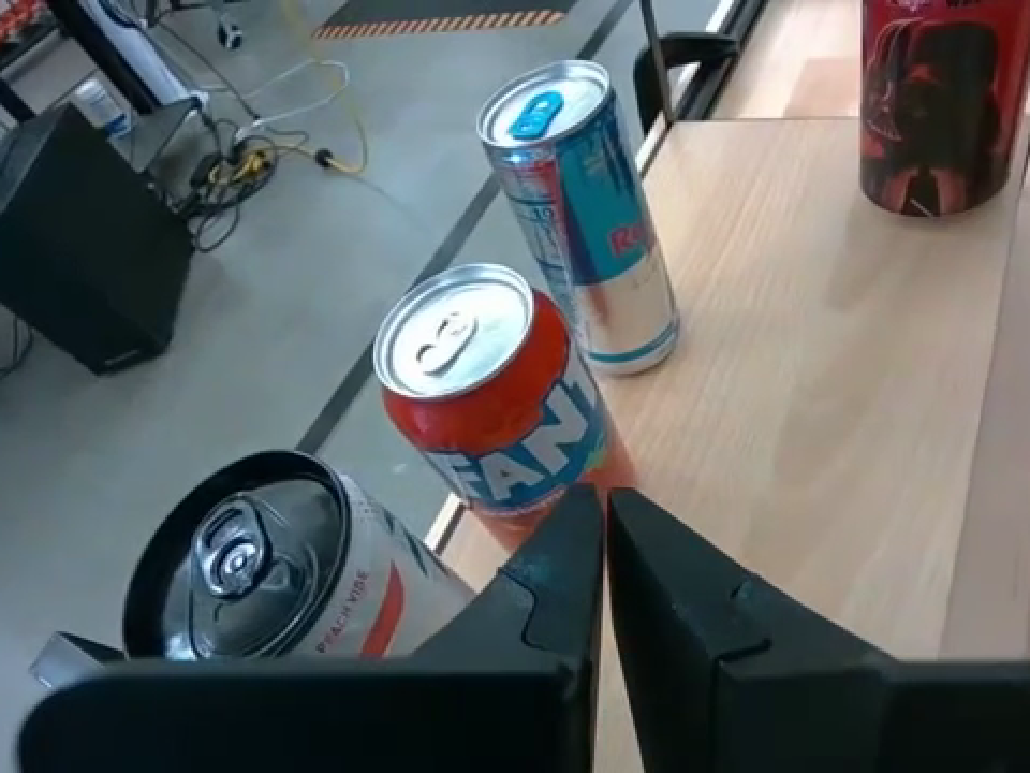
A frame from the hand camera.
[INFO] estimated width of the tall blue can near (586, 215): 2 in
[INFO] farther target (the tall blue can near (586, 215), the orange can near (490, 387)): the tall blue can
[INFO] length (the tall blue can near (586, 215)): 5 in
